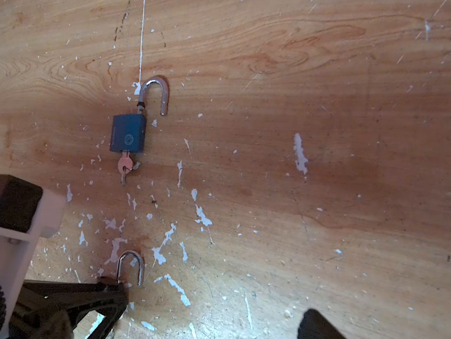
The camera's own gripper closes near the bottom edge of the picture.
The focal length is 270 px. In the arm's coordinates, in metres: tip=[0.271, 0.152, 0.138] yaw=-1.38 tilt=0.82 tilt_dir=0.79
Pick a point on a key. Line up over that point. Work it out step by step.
Key: at (124, 165)
Where the gripper would land: (271, 270)
Offset right in the picture: about -0.137 m
Offset up in the picture: about 0.086 m
Picture right, in the arm's axes = (cos(yaw), sin(yaw)) = (cos(-1.38), sin(-1.38)) = (0.190, -0.982)
Picture up, in the arm's axes = (-sin(yaw), cos(yaw)) = (0.982, 0.190)
Move = offset right * picture right + offset up * picture up = -0.137 * (0.190, -0.982) + 0.086 * (0.982, 0.190) = (0.058, 0.151) m
Target = tip + move = (0.271, 0.152) + (0.058, 0.151) = (0.329, 0.303) m
Distance to move = sqrt(0.058^2 + 0.151^2) = 0.162 m
Lined up before the move (within 0.02 m)? 0.162 >= 0.02, so no
